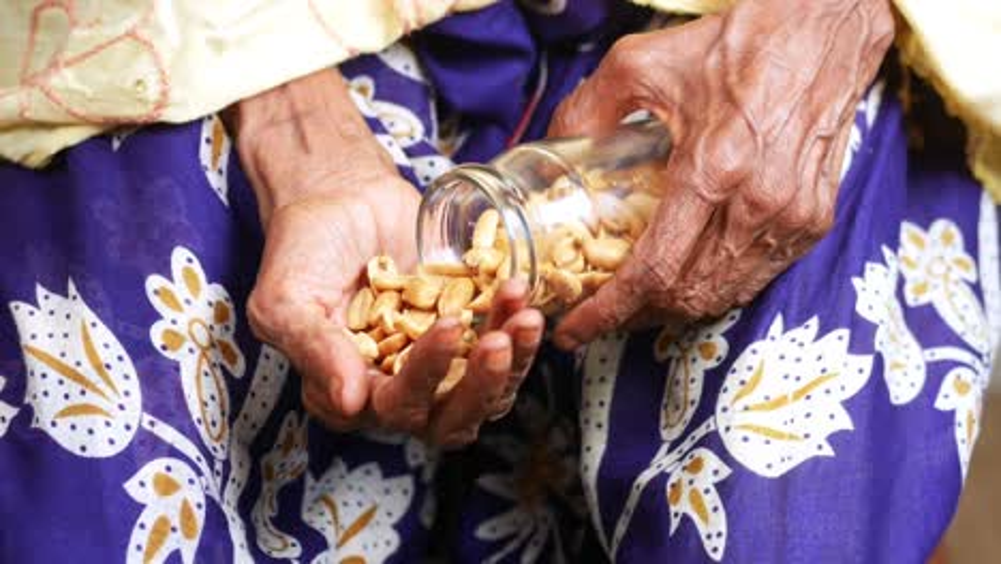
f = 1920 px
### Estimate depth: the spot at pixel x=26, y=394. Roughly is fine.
about 73 cm

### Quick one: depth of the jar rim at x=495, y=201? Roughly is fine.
about 72 cm

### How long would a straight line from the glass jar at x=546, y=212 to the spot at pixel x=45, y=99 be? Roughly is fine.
about 22 cm

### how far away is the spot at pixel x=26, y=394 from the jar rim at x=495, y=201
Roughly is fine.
about 19 cm

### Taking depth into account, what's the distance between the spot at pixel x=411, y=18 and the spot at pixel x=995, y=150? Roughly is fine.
about 27 cm

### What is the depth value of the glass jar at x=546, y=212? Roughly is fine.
about 74 cm

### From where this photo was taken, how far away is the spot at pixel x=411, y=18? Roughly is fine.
about 84 cm

